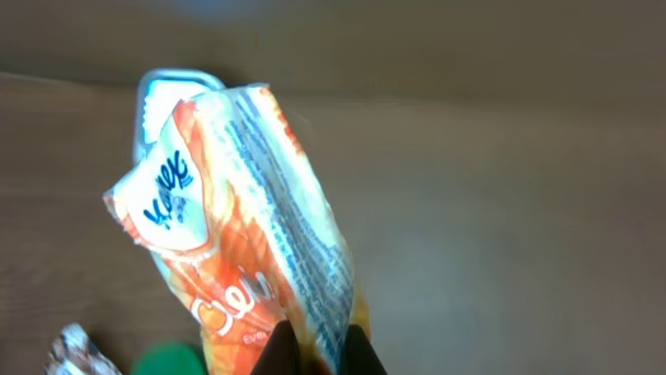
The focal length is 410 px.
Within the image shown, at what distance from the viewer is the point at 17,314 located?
463mm

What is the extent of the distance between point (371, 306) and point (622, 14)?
0.349 meters

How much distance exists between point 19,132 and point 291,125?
1.238 feet

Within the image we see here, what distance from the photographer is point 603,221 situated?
434 mm

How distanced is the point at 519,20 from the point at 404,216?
220 mm

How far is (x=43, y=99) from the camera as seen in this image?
574mm

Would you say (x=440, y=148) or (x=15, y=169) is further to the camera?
(x=15, y=169)

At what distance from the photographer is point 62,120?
557mm

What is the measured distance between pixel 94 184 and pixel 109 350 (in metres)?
0.203

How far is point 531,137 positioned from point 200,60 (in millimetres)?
406

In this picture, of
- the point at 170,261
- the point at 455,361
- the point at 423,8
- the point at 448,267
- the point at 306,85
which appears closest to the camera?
the point at 170,261

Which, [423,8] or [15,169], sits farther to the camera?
[15,169]

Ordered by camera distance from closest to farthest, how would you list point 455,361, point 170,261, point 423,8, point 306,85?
1. point 170,261
2. point 423,8
3. point 455,361
4. point 306,85

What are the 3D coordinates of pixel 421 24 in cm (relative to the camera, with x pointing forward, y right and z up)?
(39.4, 8.4, 15.5)

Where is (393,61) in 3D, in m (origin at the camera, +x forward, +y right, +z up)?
(0.452, 0.066, 0.137)

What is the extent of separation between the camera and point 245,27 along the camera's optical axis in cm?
43.4

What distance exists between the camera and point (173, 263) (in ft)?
0.336

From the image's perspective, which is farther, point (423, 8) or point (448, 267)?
point (448, 267)

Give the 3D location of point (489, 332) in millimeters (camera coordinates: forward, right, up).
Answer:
(406, 156, -144)

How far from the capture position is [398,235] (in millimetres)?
451

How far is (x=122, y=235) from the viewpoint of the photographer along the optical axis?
48.5 cm

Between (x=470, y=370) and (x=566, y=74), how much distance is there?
12.46 inches

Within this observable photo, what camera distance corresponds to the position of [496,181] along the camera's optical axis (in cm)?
46.2
